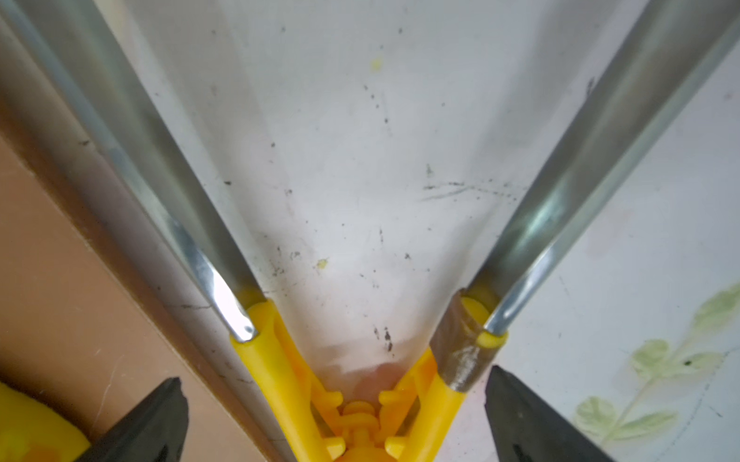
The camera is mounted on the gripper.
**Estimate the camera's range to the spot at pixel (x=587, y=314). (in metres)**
0.138 metres

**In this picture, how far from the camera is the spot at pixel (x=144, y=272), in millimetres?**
106 millimetres

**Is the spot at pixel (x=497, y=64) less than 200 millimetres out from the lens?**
Yes

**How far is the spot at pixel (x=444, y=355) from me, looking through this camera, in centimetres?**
10.9 centimetres

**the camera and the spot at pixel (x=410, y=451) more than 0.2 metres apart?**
No

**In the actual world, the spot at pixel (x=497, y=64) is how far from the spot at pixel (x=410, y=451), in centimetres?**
12.4 centimetres

